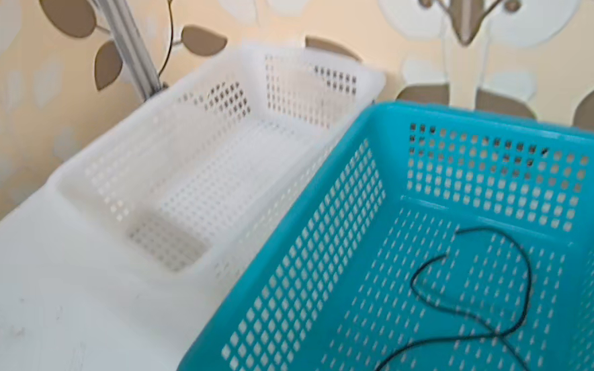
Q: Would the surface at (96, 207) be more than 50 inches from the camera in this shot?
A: no
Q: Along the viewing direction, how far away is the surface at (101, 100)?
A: 80.8 centimetres
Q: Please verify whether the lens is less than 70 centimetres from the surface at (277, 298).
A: yes
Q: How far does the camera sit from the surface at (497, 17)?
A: 46.2 centimetres
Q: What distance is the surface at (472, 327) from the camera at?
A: 40.4 centimetres
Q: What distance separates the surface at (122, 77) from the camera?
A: 83.2 centimetres
